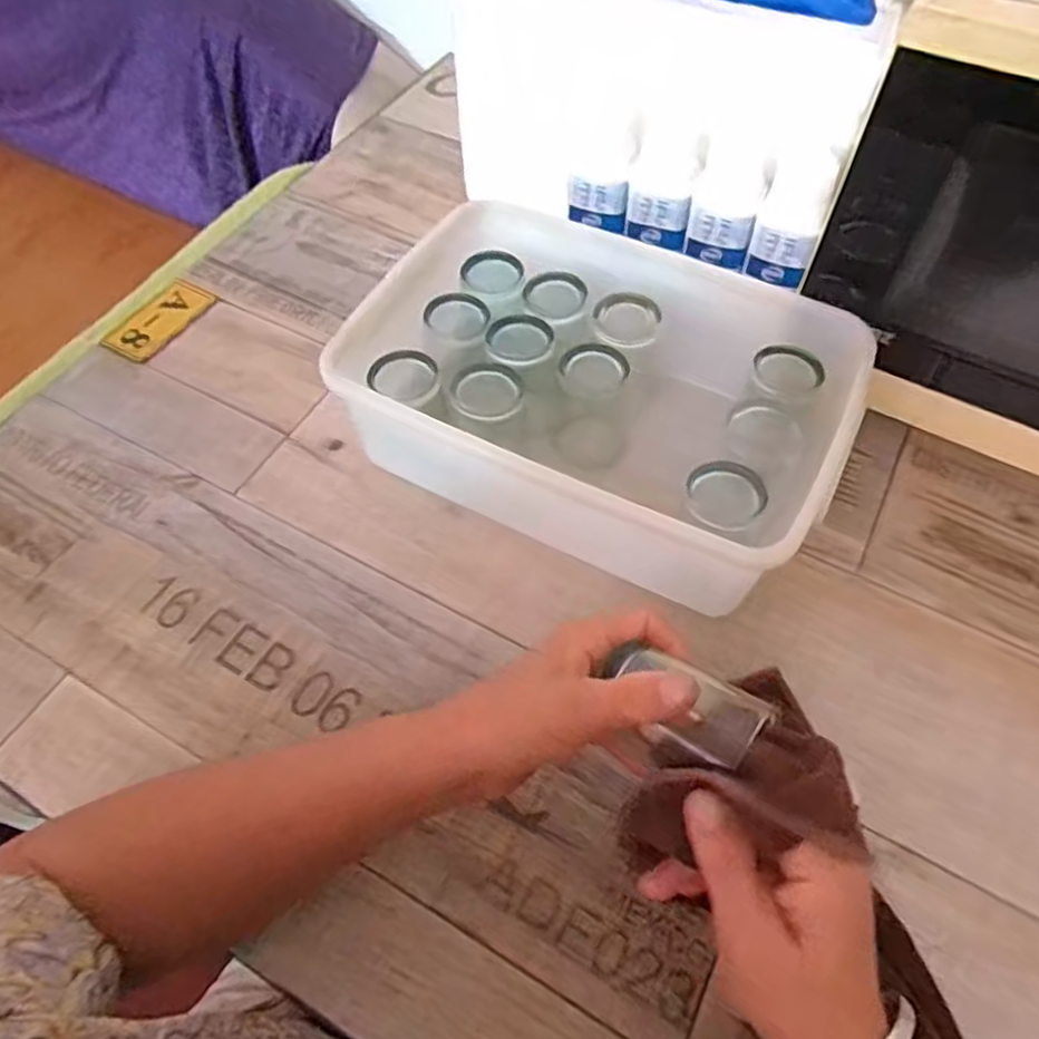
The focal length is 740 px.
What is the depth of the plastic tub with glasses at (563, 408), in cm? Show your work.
Edge pixels: (357, 305), (828, 507)
True span ≈ 34.6 cm
Apparent span = √((828 - 357)² + (507 - 305)²) = 512 px
Depth = focal length × true span / apparent span = 740 × 34.6 / 512 = 50.0 cm
